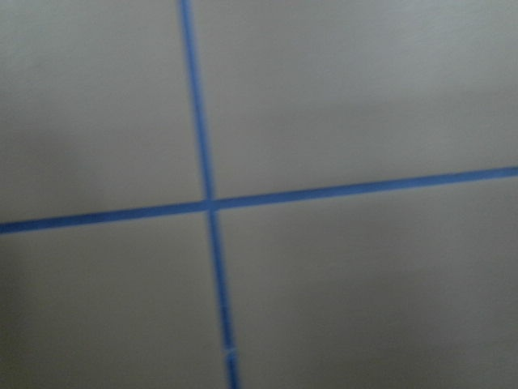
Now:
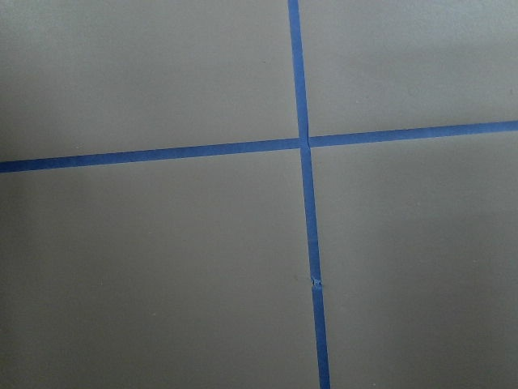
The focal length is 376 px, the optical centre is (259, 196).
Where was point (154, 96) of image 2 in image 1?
[54, 163]
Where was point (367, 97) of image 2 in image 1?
[274, 157]
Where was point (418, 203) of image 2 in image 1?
[331, 263]
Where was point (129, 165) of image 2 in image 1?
[27, 236]
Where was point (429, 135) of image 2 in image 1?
[339, 193]
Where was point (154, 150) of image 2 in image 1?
[54, 219]
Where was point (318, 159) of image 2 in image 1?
[224, 222]
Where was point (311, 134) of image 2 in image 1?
[217, 197]
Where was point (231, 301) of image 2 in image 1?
[138, 376]
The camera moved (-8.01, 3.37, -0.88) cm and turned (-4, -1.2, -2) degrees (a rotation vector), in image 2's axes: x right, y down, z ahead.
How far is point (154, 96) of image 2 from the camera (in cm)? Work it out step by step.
In image 1: (54, 163)
Lens distortion: small
Without the rotation = (54, 163) rotated by (4, 1.2, 2) degrees = (64, 130)
Shift in x = 64 - 154 = -90 px
Pixels from centre = 64 - 259 = -195 px
Depth = (focal length * move right - pixels from centre * move ahead) / shift = (376 * (-8.01) - (-195) * (-0.88)) / (-90) = (-3011.76 - 171.6) / (-90) = -3183.36 / (-90) = 35.4 cm
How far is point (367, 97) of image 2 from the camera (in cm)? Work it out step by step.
In image 1: (274, 157)
Lens distortion: small
Without the rotation = (274, 157) rotated by (4, 1.2, 2) degrees = (284, 131)
Shift in x = 284 - 367 = -83 px
Pixels from centre = 284 - 259 = 25 px
Depth = (focal length * move right - pixels from centre * move ahead) / shift = (376 * (-8.01) - 25 * (-0.88)) / (-83) = (-3011.76 - (-22)) / (-83) = -2989.76 / (-83) = 36.0 cm
